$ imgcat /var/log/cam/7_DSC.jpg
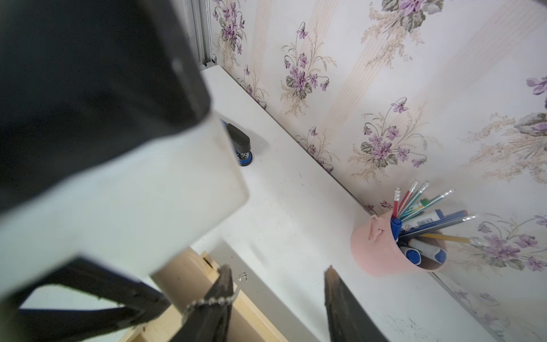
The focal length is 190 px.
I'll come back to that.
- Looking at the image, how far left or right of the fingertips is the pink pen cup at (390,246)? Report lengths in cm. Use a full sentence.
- The lateral offset of the pink pen cup at (390,246) from the gripper fingertips is 16.9 centimetres to the right.
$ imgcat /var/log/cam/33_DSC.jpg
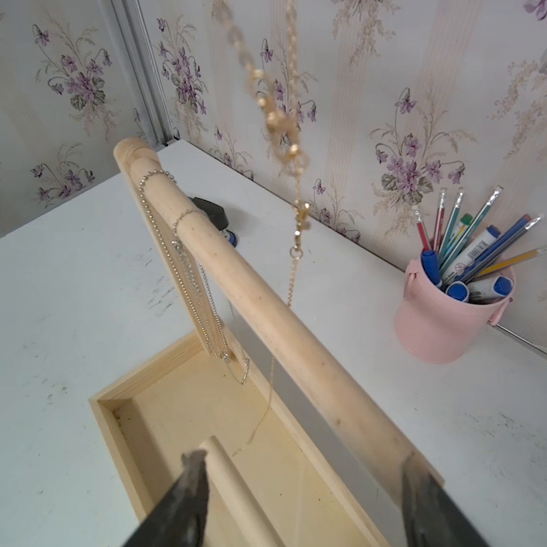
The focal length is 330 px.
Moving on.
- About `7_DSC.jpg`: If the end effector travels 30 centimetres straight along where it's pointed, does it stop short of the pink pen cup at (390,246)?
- no
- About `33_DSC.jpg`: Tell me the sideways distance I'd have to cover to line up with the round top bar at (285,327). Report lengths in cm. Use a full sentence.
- To be in line with the round top bar at (285,327), the fingertips should slide 0.7 centimetres to the left.
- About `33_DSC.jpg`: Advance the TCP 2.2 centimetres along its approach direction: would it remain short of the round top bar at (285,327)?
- yes
